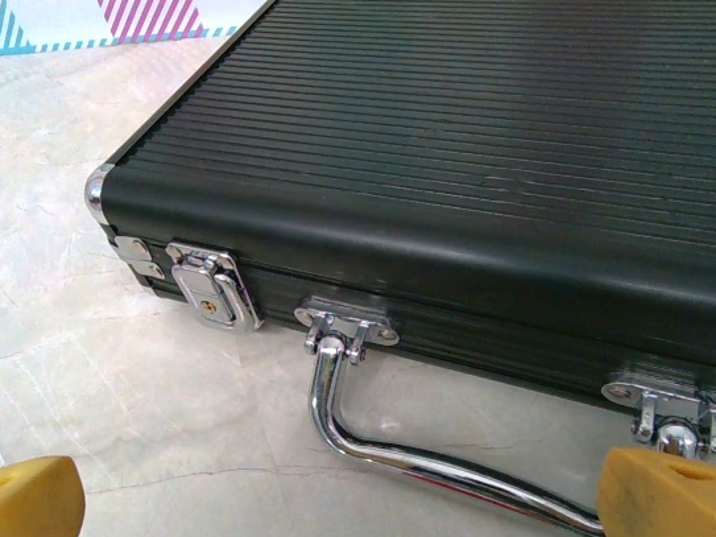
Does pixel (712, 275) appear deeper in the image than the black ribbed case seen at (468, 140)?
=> no
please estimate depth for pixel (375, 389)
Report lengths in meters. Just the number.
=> 0.181
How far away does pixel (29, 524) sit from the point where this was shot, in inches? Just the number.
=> 3.0
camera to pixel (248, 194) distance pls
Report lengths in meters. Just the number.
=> 0.161
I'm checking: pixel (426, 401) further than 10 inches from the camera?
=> no
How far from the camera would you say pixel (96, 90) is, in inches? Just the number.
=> 14.5
